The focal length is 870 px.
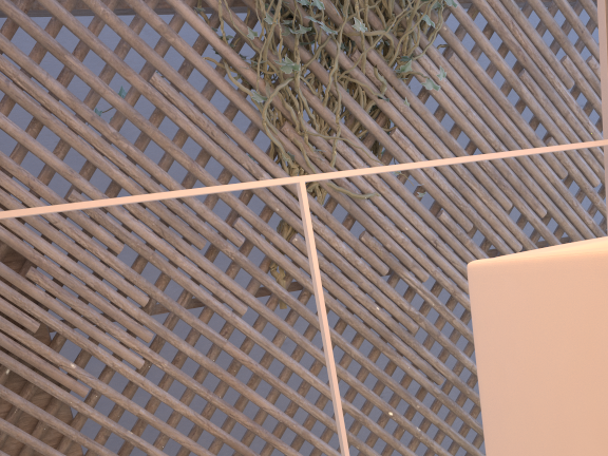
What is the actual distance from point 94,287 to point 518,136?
154 cm

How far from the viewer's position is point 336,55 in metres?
2.95

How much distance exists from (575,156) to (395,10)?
0.82 meters

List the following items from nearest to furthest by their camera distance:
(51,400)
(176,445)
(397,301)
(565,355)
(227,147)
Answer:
1. (565,355)
2. (51,400)
3. (227,147)
4. (397,301)
5. (176,445)

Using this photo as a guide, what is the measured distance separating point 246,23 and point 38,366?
45.1 inches

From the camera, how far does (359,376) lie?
3.04 metres

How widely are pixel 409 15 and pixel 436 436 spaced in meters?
1.31

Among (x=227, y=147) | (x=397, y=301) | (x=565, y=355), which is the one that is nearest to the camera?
(x=565, y=355)

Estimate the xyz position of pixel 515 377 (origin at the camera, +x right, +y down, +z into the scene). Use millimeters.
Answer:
(233, 151, 977)

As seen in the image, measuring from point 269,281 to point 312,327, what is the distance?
0.23 metres

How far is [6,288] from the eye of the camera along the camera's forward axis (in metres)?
2.55

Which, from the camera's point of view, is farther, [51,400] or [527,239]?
[527,239]

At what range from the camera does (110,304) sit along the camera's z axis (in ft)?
8.74

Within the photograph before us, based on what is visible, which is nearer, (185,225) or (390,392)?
(185,225)

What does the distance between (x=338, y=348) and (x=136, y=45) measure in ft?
6.65

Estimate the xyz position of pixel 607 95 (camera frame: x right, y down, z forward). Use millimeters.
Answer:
(504, -209, 1607)

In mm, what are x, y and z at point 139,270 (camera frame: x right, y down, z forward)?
(-478, 128, 2768)

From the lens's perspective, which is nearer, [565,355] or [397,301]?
[565,355]

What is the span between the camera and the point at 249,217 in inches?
113

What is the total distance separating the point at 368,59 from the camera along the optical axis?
309 cm

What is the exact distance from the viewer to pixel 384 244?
3.05 m

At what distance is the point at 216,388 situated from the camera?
283cm

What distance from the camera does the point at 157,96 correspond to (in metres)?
2.78
